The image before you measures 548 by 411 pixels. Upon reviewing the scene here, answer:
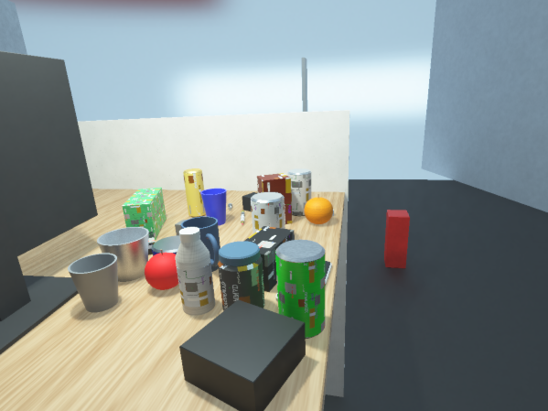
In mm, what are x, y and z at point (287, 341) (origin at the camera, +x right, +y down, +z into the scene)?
(16, 155, 384)

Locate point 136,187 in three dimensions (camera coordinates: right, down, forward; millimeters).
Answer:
(-542, -72, 1336)

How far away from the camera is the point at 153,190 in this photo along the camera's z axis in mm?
908

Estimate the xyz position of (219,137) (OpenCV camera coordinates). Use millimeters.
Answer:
(-194, -239, 1199)

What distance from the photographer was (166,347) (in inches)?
17.96

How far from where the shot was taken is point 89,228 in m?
0.927

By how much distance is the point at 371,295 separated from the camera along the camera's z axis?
214.0cm

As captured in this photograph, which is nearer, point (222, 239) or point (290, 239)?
point (290, 239)

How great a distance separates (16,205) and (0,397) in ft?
1.017

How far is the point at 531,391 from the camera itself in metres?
1.412

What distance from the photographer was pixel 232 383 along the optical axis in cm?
34.8

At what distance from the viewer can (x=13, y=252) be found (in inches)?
20.98

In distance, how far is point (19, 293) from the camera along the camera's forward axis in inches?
21.40

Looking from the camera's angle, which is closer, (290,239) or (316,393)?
(316,393)

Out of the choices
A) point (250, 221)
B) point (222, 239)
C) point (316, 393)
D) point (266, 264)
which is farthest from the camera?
point (250, 221)

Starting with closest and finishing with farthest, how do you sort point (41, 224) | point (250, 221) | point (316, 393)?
point (316, 393), point (41, 224), point (250, 221)

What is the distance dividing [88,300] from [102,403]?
20.0 cm

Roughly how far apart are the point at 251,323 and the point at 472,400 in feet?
4.691

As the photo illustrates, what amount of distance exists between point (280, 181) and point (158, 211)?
32.6 cm

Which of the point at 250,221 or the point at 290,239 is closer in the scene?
the point at 290,239

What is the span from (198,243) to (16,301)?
316 mm

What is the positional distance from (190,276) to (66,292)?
257 millimetres

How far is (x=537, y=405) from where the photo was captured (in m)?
1.346
